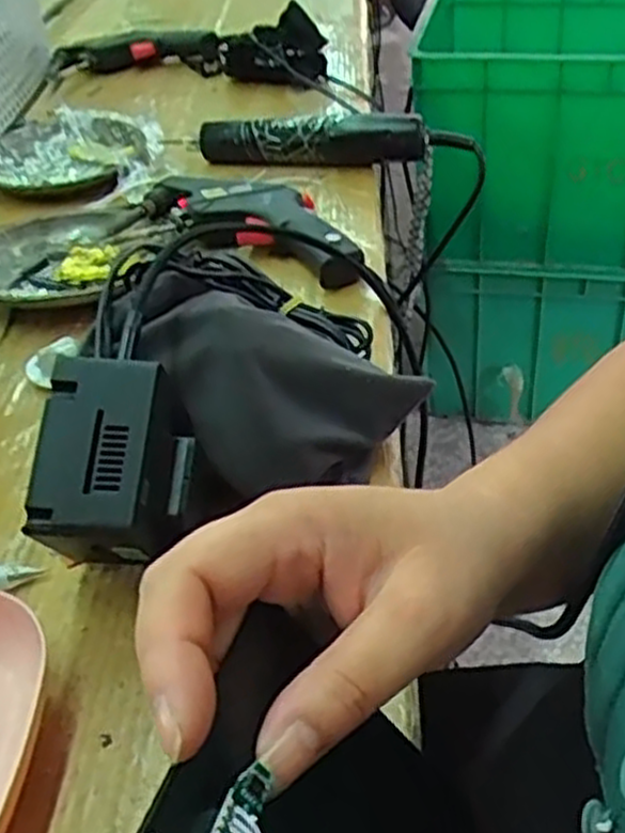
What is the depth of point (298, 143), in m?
0.719
